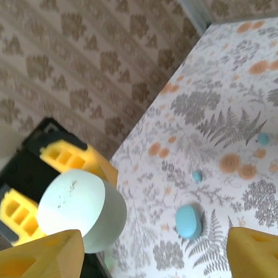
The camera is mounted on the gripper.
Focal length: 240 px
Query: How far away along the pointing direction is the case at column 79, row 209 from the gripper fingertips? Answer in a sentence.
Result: The along-axis distance from the fingertips to the case at column 79, row 209 works out to 2.9 centimeters.
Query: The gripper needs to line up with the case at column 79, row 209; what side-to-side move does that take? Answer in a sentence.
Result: Laterally, the case at column 79, row 209 lies away from the gripper tips by 3.8 centimeters to the left.
